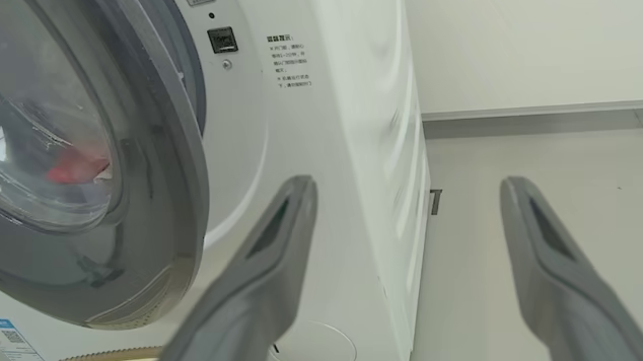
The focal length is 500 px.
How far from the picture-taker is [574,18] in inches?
32.14

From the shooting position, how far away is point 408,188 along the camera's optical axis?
65.8 centimetres

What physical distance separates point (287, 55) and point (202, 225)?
0.450ft

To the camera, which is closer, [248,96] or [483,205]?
[248,96]

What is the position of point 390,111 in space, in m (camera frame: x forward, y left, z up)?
(0.569, -0.079, 0.080)

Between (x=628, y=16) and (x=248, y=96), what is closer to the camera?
(x=248, y=96)

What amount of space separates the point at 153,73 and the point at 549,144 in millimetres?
847

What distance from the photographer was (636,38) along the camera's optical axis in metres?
0.808

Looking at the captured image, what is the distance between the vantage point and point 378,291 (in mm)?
507

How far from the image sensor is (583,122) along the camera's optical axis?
3.214 ft

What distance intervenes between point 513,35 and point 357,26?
0.550 m

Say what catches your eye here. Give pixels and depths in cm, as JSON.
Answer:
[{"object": "door", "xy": [156, 186], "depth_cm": 33.8}]

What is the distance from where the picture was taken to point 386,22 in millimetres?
571

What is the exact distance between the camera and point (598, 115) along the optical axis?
0.994 meters

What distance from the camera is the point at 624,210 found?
0.745m

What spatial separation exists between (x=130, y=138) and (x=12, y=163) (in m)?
0.286

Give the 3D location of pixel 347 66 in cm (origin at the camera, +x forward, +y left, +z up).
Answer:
(39.8, -2.0, 9.2)

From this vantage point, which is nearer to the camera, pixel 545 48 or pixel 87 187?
pixel 87 187
